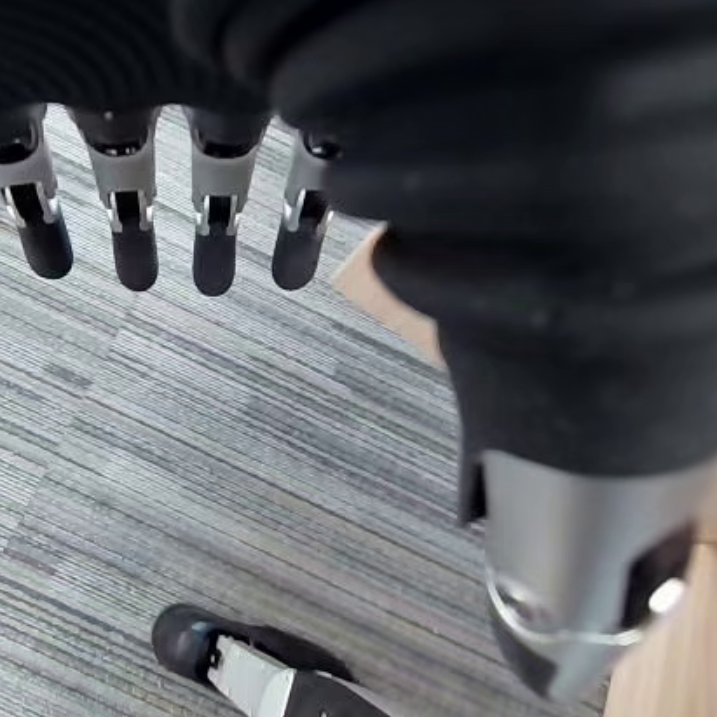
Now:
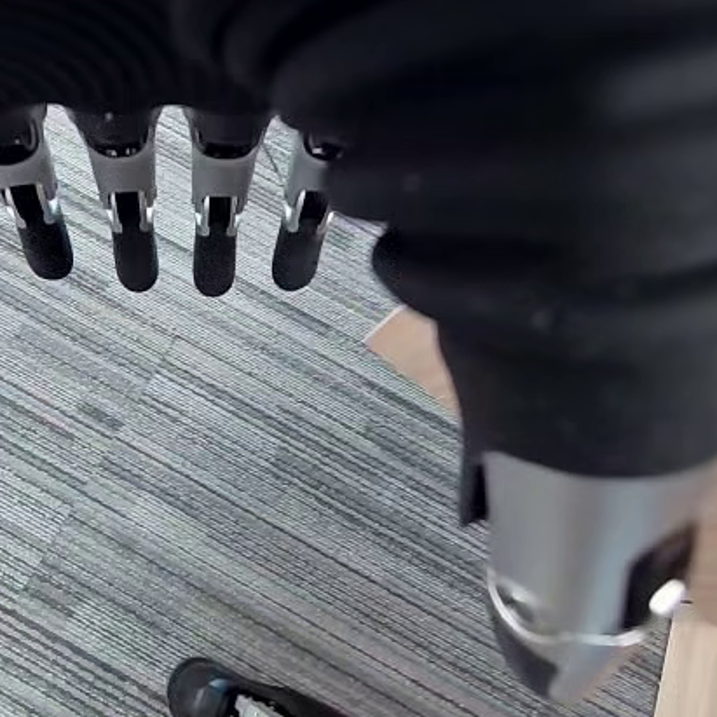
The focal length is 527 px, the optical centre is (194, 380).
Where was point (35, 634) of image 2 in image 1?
[19, 593]
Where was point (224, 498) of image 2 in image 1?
[197, 449]
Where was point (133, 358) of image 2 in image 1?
[97, 314]
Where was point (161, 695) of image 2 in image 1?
[146, 642]
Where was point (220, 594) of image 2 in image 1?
[199, 542]
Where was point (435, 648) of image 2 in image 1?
[409, 579]
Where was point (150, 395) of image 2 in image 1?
[118, 351]
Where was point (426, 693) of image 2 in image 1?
[402, 622]
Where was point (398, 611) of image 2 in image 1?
[372, 547]
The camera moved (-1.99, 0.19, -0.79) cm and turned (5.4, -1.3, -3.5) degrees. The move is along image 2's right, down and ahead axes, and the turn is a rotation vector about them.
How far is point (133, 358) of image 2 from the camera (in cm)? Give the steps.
Match in image 1: (97, 314)
Lens distortion: small
Corrected for the turn = (97, 314) rotated by (-5.4, 1.3, 3.5) degrees = (113, 359)
Shift in x = 113 - 133 = -20 px
Pixels from centre = 113 - 194 = -81 px
Depth = (focal length × move right - pixels from centre × move ahead) / shift = (527 × (-1.99) - (-81) × (-0.79)) / (-20) = (-1048.73 - 63.99) / (-20) = -1112.72 / (-20) = 55.6 cm
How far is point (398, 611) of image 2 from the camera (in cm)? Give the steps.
Match in image 1: (372, 547)
Lens distortion: small
Corrected for the turn = (372, 547) rotated by (-5.4, 1.3, 3.5) degrees = (380, 617)
Shift in x = 380 - 398 = -18 px
Pixels from centre = 380 - 194 = 186 px
Depth = (focal length × move right - pixels from centre × move ahead) / shift = (527 × (-1.99) - 186 × (-0.79)) / (-18) = (-1048.73 - (-146.94)) / (-18) = -901.79 / (-18) = 50.1 cm
